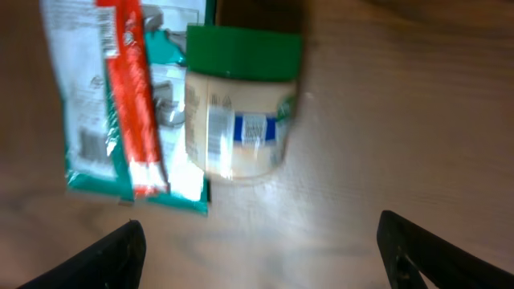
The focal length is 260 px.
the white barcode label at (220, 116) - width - 0.6 inches
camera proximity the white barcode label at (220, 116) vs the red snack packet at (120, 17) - the white barcode label
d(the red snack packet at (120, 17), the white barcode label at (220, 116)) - 4.3 inches
